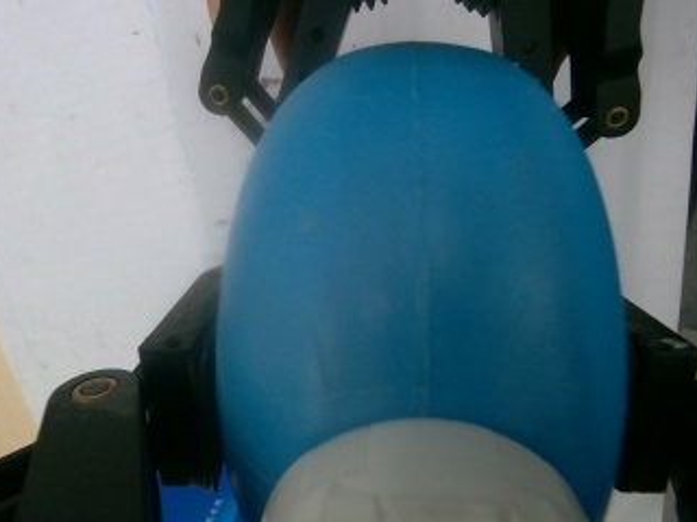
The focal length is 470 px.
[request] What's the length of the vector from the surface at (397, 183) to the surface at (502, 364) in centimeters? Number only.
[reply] 2.8
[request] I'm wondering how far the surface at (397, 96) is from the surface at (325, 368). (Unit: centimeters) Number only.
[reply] 4.0
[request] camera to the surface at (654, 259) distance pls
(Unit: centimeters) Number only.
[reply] 29.5
